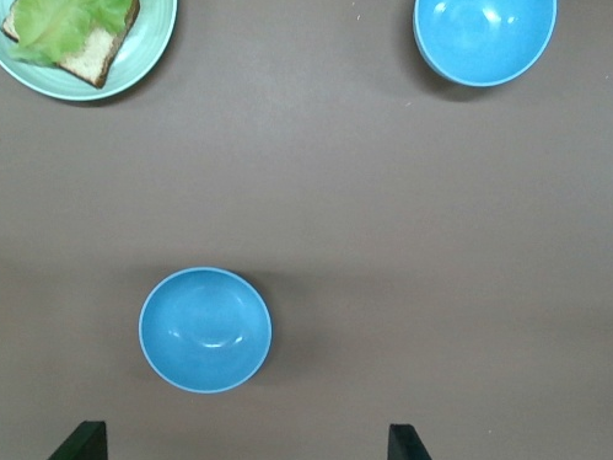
> From the spot at 100,257, how far is the spot at 277,156?
[A] 104.5cm
[B] 226.5cm
[C] 22.2cm
[D] 48.2cm
[C] 22.2cm
> What is the depth value of the spot at 468,178?
[A] 30.0cm
[B] 53.2cm
[B] 53.2cm
> What distance is the spot at 399,36 from the camera at?
[A] 50.7cm
[B] 86.2cm
[A] 50.7cm
